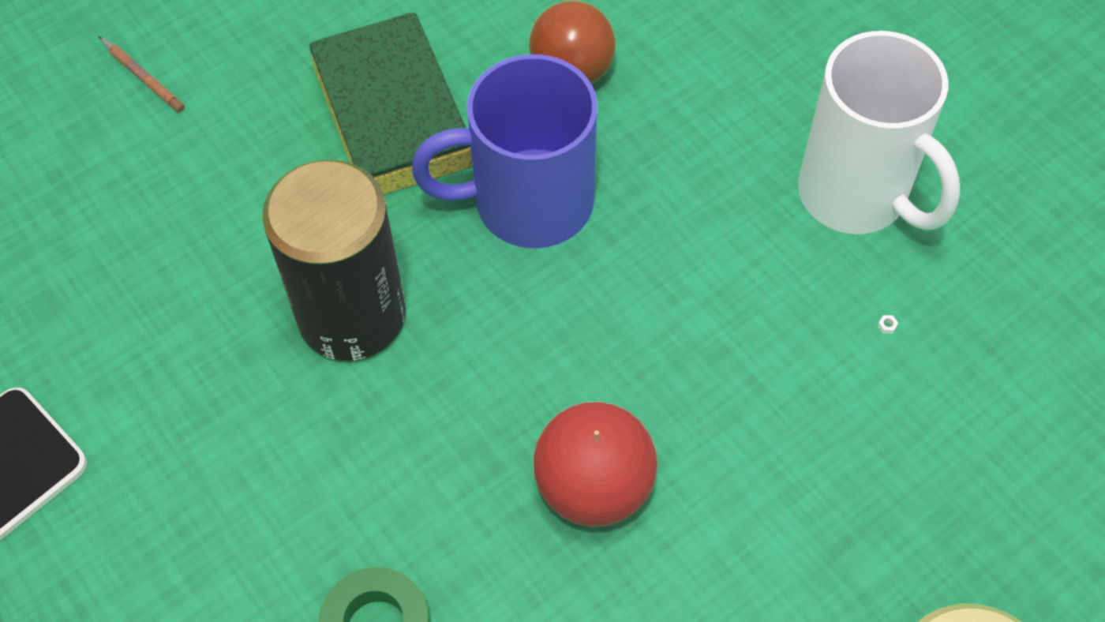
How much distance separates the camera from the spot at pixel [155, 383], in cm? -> approximately 85.7 centimeters
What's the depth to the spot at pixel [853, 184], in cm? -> approximately 85.9 centimeters
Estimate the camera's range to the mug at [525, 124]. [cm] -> approximately 90.7 centimeters
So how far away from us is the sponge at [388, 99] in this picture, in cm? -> approximately 92.2 centimeters
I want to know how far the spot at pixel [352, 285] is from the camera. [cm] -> approximately 78.5 centimeters
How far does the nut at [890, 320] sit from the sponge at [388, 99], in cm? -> approximately 34.3 centimeters
